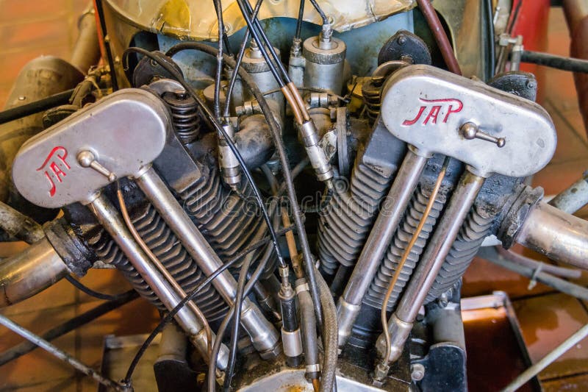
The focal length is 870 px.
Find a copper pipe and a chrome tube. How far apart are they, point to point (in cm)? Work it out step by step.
Copper pipe: pixel (406, 257), depth ≈ 85.2 cm
Chrome tube: pixel (378, 242), depth ≈ 85.8 cm
Difference in the image plane ≈ 3.1 cm
Depth difference = 85.8 − 85.2 = 0.6 cm
Straight-line distance = √(difference in the image plane² + depth difference²) = √(3.1² + 0.6²) = 3.2 cm
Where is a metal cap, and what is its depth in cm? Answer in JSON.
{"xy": [96, 134], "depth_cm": 79.0}
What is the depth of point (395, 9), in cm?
93.3
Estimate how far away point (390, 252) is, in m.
0.878
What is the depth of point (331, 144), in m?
0.876
